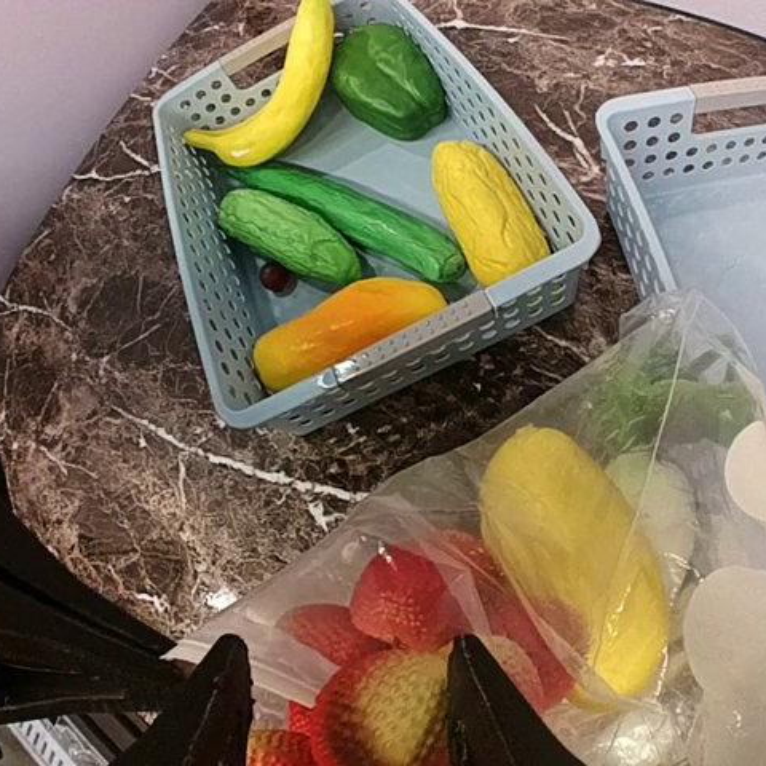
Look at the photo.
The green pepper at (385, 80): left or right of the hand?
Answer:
Right.
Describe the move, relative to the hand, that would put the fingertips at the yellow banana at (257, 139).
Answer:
68 mm to the left, 89 mm up, 352 mm forward.
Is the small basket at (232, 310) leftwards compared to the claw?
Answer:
Yes.
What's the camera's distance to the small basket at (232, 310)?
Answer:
341 mm.
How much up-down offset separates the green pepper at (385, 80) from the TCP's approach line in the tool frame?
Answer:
131 mm up.
